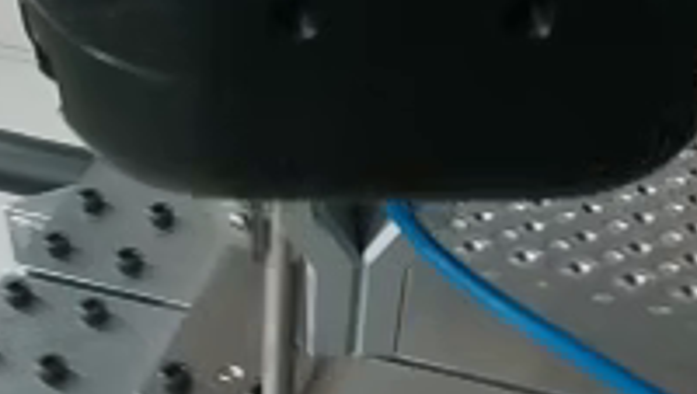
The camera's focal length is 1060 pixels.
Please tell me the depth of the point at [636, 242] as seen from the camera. As far as I can tell, the point at [636, 242] is 418 millimetres from the camera.
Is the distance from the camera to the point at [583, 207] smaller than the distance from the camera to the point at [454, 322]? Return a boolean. false
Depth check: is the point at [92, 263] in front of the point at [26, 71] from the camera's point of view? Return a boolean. true
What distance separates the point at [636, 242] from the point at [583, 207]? The real-world distance between the point at [636, 242] and the point at [583, 207] is approximately 28 millimetres.
